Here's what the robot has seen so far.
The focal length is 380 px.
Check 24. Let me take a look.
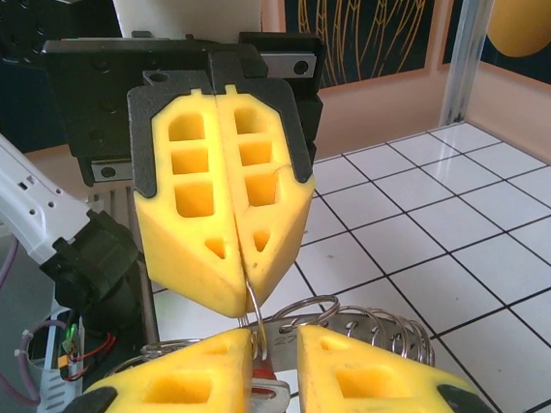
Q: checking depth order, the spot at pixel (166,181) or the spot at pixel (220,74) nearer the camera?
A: spot at pixel (166,181)
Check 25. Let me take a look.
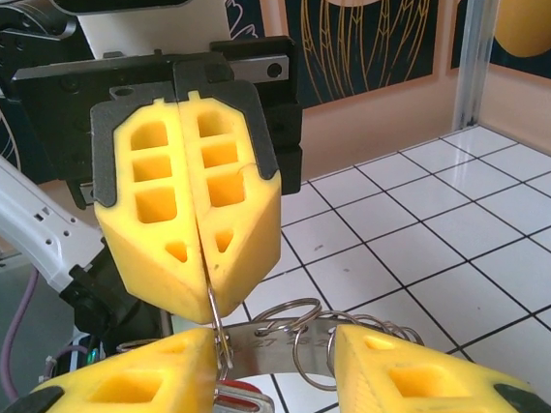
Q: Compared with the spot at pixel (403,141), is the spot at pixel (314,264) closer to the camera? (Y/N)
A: Y.
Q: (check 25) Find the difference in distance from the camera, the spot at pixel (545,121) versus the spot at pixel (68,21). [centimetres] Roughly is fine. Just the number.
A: 51
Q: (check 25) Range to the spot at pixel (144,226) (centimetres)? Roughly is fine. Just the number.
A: 10
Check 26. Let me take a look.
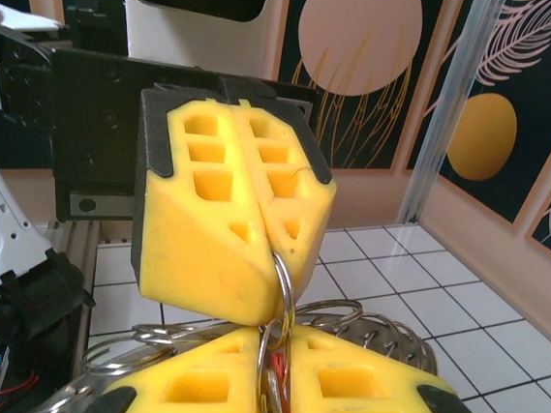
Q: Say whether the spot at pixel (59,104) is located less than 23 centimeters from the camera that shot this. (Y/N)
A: Y.
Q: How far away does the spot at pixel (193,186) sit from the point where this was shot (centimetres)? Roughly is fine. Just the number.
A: 9
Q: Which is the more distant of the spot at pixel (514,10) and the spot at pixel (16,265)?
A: spot at pixel (514,10)
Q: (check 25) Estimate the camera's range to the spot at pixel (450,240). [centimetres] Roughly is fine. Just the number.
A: 56
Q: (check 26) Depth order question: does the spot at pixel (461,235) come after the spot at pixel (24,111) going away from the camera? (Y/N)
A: Y.
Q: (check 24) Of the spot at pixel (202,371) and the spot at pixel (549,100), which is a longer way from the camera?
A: spot at pixel (549,100)
